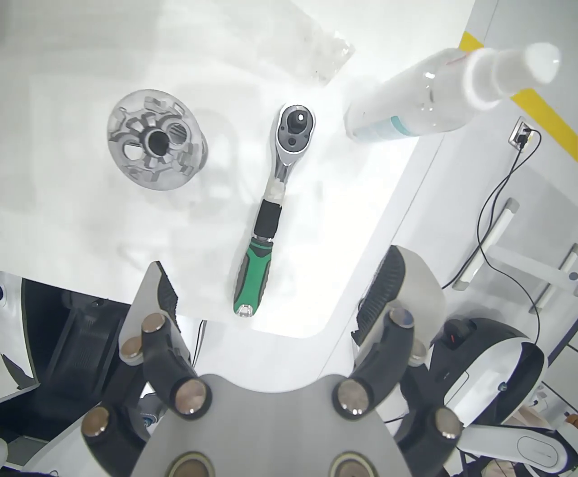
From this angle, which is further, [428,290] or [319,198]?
[319,198]

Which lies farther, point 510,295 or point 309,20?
point 510,295

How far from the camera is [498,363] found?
2.995 ft

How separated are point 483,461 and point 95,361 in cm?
206.2

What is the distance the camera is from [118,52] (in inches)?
6.03

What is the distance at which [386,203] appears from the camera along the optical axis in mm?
219

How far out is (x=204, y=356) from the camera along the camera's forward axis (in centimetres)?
102.0

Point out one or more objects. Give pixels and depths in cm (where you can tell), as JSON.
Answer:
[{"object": "green-handled ratchet wrench", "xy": [271, 198], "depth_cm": 19.6}, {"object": "metal toothed hub", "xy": [156, 140], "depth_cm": 13.4}, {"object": "white spray bottle", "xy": [419, 106], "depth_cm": 10.4}, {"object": "clear plastic bag", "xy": [325, 59]}]

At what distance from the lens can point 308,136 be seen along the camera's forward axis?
170 millimetres

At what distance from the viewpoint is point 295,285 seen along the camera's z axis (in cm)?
24.3

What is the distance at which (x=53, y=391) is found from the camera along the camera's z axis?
506 millimetres

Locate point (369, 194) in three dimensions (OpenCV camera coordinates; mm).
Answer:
(88, -47, 213)

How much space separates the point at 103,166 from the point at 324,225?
0.210m

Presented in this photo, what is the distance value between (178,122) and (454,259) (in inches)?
48.09

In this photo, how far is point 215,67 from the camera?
16.4 cm

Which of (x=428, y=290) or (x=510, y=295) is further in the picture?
(x=510, y=295)

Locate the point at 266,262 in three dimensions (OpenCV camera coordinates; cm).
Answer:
(-1.5, 2.1, 21.6)

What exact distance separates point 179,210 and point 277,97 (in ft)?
0.436
